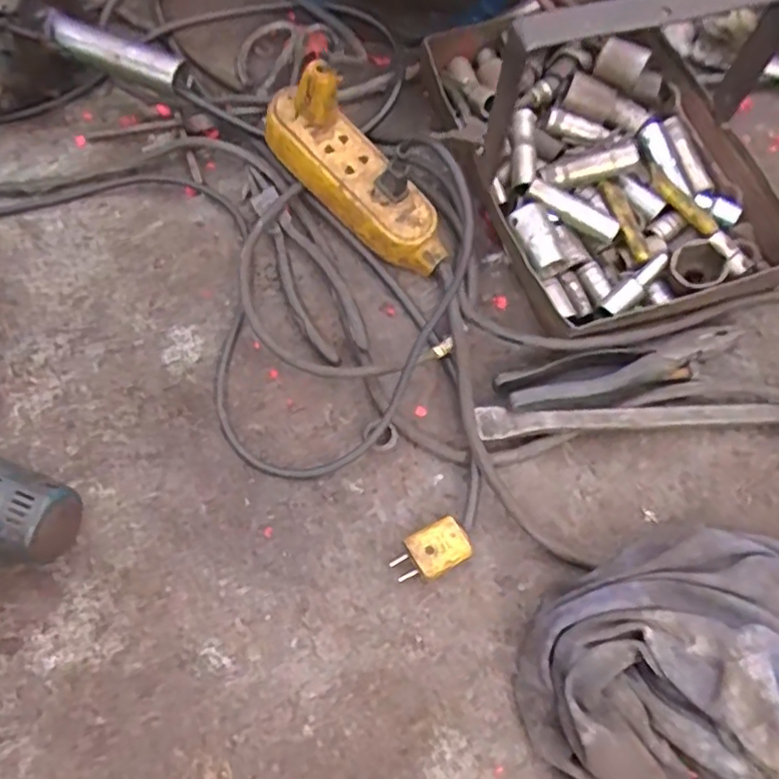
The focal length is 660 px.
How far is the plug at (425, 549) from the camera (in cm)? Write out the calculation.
Edge pixels: (397, 579), (468, 538)
Physical span ~ 5.8 cm
Span in the image = sqrt((468 - 397)**2 + (579 - 538)**2) = 82 px
Distance from the camera = focal length * physical span / span in the image = 660 * 5.8 / 82 = 46.7 cm
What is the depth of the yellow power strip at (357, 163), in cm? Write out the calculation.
Edge pixels: (288, 85), (428, 276)
Physical span ~ 18.9 cm
Span in the image = sqrt((428 - 288)**2 + (276 - 85)**2) = 237 px
Distance from the camera = focal length * physical span / span in the image = 660 * 18.9 / 237 = 52.6 cm
